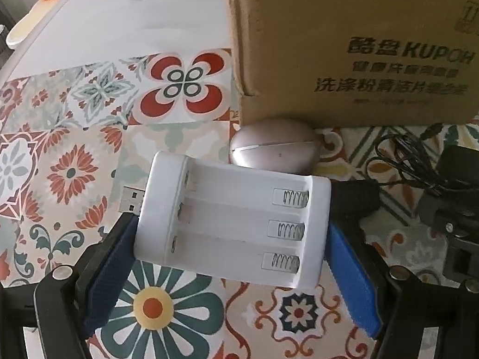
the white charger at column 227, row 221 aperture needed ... 0.045m
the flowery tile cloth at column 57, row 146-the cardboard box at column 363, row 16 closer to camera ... the cardboard box
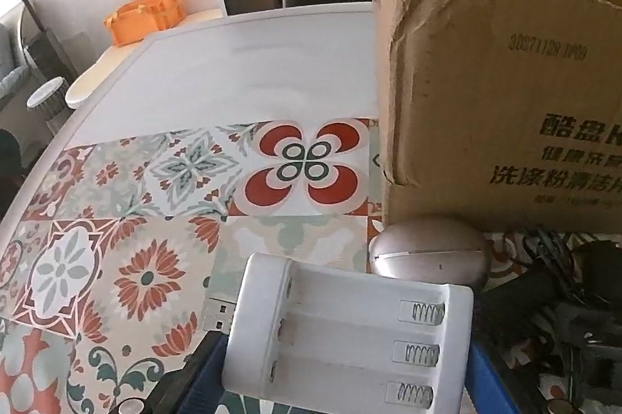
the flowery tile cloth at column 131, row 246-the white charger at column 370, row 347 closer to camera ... the white charger
